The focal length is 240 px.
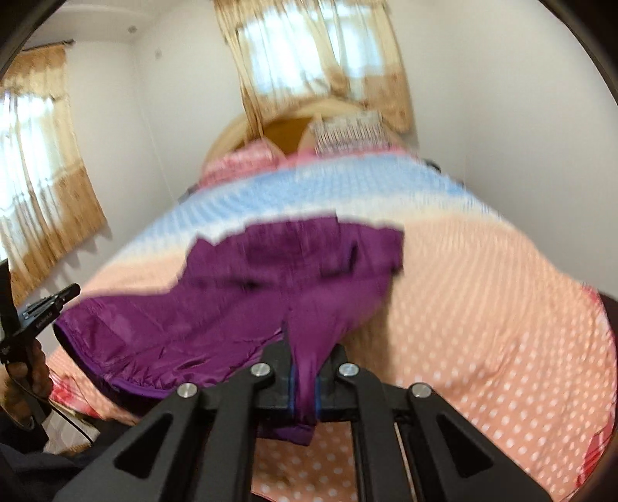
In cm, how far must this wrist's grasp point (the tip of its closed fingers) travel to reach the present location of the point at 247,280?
27.3

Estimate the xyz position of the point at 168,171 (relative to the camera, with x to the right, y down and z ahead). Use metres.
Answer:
(-1.457, -0.999, 2.153)

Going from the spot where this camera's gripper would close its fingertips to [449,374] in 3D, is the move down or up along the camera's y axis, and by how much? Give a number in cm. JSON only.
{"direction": "down", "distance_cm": 9.0}

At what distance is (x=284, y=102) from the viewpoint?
5.293 feet

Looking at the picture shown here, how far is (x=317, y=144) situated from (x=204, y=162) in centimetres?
116.7

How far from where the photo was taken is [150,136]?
1.89 m

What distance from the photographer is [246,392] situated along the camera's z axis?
6.6 cm

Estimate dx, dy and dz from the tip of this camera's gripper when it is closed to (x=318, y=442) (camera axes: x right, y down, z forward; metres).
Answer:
(0.015, 0.141, 0.054)

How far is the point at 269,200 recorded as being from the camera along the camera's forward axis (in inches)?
35.62

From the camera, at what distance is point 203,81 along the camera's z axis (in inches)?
62.36

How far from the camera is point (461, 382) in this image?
0.19m

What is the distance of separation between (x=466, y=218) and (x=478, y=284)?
10.79 inches

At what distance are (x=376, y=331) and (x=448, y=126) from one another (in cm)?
210.8

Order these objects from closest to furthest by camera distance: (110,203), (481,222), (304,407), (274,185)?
(304,407), (481,222), (274,185), (110,203)

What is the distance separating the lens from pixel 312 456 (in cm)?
17.2

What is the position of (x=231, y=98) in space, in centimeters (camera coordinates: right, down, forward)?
(-63.6, -147.1, 167.5)

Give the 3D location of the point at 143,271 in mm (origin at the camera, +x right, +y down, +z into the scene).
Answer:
(-518, 27, 649)

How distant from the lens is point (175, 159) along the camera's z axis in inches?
81.48

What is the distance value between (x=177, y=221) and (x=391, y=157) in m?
1.20

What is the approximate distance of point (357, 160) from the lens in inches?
48.17

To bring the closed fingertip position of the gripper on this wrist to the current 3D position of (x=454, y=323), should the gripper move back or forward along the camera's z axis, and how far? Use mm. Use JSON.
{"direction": "forward", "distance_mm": 132}

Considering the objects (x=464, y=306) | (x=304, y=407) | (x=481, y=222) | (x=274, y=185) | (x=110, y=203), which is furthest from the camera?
(x=110, y=203)

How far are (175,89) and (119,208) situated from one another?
51.12 inches

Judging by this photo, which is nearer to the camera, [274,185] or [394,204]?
[394,204]

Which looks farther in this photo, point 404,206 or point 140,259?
point 140,259

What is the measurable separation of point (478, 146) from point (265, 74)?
1.85 metres

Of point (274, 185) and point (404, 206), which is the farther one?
point (274, 185)
